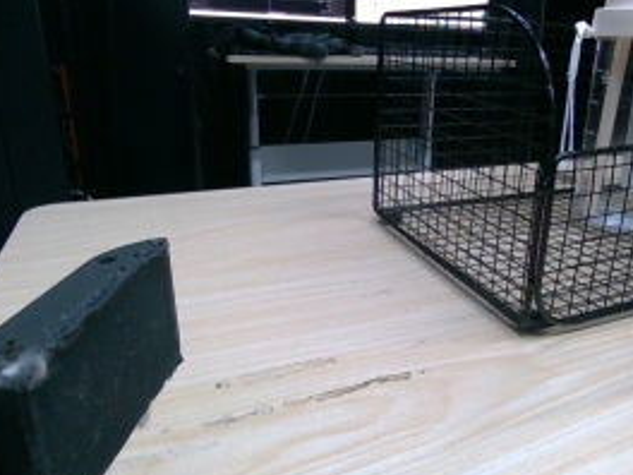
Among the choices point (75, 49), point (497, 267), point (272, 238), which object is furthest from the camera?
point (75, 49)

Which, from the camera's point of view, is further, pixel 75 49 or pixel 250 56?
pixel 75 49

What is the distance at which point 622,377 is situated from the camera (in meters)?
0.235

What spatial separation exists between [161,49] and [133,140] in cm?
31.7

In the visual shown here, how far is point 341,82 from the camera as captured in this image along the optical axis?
7.439 ft

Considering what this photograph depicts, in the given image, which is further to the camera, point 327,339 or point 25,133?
point 25,133

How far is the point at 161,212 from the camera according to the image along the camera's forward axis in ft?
1.556

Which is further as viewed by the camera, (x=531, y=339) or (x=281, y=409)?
(x=531, y=339)

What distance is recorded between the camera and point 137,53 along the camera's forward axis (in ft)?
5.729

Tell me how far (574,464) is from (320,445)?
0.097m

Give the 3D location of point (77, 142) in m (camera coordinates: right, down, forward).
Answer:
(-0.794, -0.320, 1.840)

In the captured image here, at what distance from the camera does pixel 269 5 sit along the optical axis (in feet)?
6.978

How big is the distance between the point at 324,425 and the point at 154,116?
5.761 feet

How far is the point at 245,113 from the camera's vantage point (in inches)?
83.75

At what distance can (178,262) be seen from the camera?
374 mm

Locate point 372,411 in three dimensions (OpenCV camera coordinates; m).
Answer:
(0.024, 0.074, 0.222)

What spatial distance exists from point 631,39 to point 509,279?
0.632ft

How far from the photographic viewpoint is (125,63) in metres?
1.745

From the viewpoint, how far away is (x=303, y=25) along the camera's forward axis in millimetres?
2178

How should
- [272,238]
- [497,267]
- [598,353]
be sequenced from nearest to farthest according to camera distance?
[598,353], [497,267], [272,238]

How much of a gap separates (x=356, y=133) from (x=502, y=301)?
2.136 metres

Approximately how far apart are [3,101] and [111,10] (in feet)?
1.672

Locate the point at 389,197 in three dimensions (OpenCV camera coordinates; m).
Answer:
(0.069, -0.037, 0.481)
